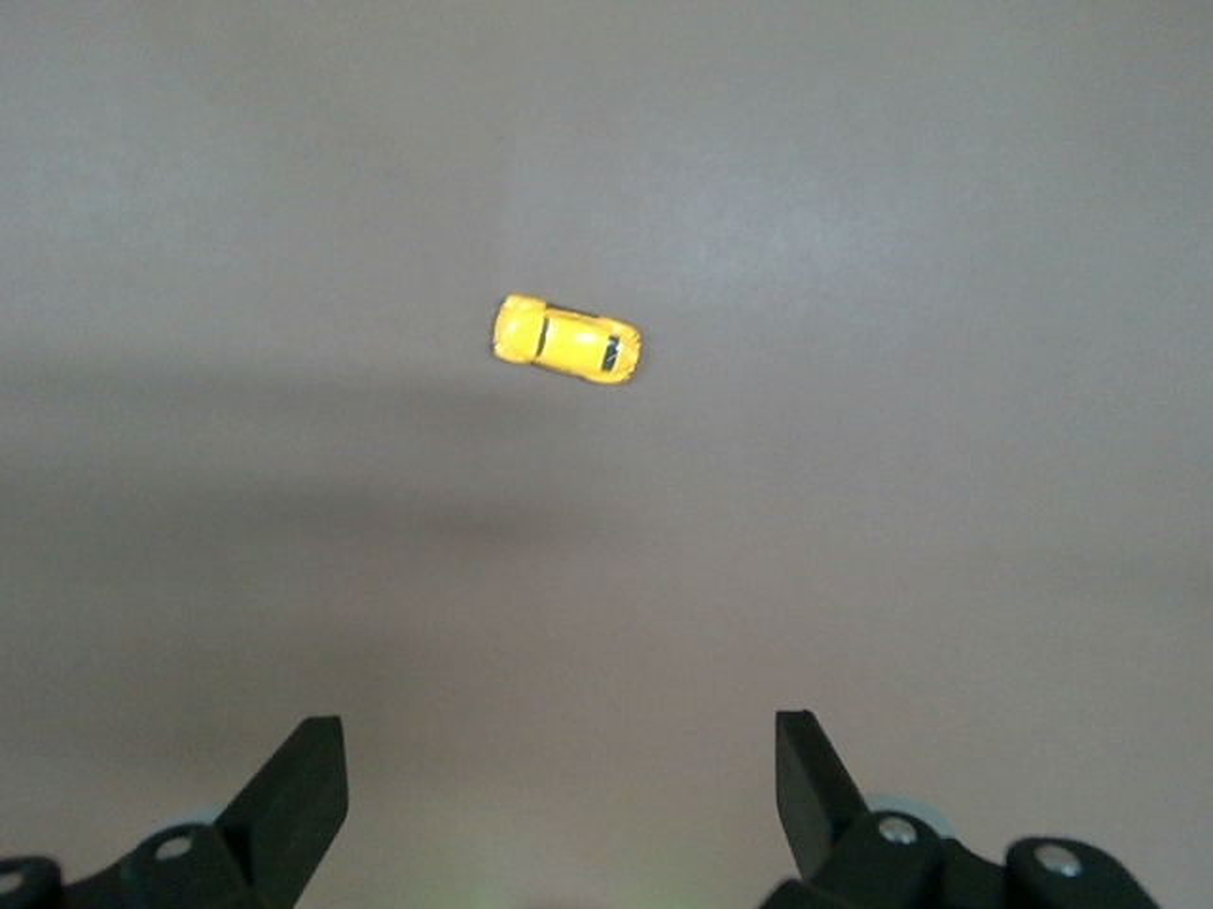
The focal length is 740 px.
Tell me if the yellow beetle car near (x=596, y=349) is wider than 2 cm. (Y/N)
Y
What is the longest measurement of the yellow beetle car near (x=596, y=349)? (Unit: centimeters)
close to 10.4 cm
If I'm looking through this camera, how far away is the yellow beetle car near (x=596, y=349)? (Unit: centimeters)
Maybe 51.7 cm.
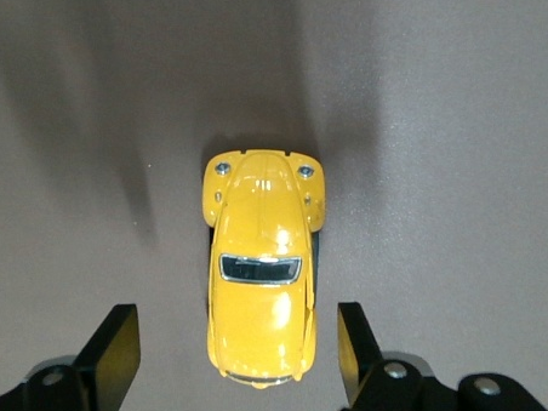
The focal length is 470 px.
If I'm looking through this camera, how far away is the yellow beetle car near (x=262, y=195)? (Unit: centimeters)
Maybe 15.9 cm.
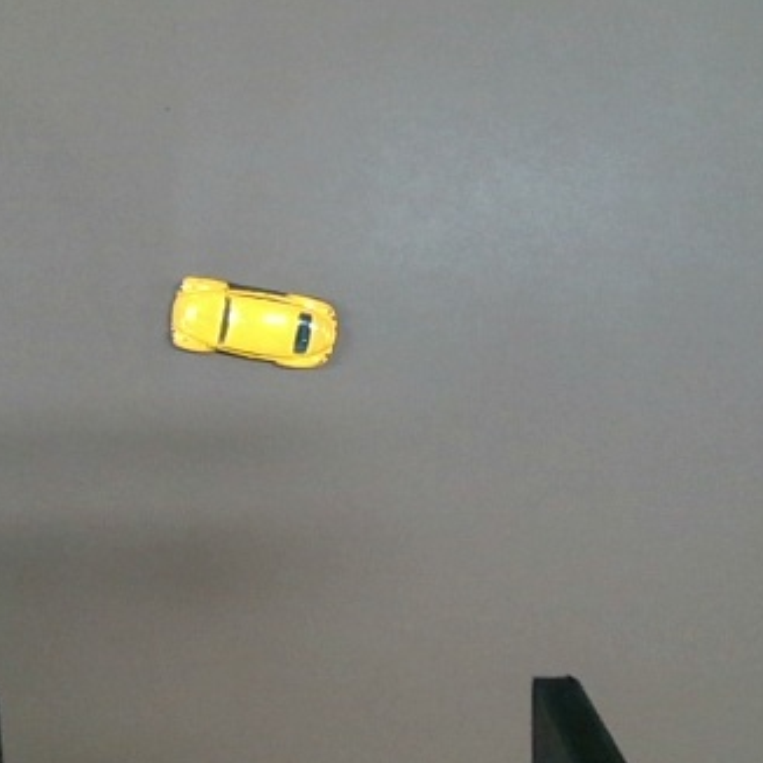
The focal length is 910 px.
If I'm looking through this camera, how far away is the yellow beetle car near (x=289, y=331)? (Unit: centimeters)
Maybe 56.7 cm.
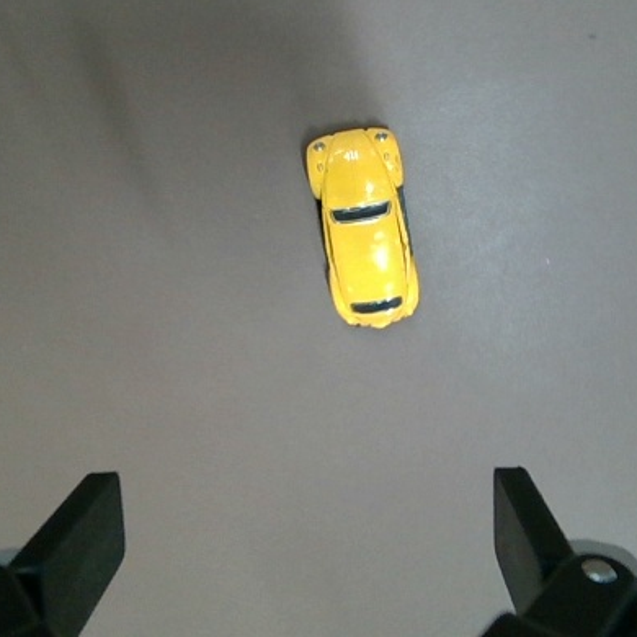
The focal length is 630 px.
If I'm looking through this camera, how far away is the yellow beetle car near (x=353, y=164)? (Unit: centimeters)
Maybe 29.5 cm.
